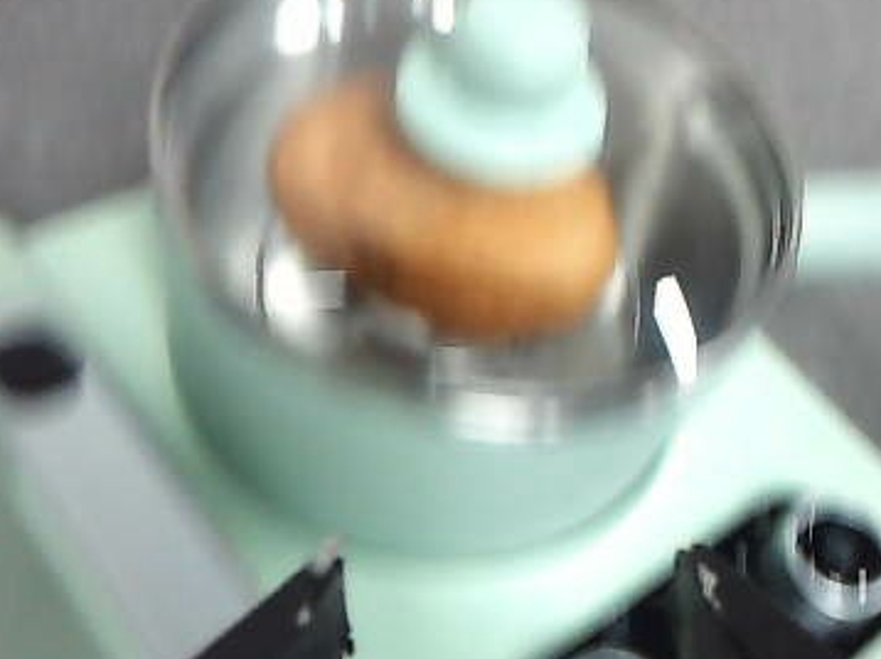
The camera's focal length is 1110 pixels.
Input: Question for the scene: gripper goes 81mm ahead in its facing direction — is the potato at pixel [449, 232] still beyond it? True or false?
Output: true
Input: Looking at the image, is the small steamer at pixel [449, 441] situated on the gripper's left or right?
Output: My answer: left.
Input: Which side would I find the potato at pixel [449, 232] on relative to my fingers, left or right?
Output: left
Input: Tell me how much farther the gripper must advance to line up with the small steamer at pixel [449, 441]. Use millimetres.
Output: 98mm or so.
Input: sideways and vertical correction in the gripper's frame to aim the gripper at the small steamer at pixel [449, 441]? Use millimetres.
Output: Move the gripper 14mm left and 36mm down.
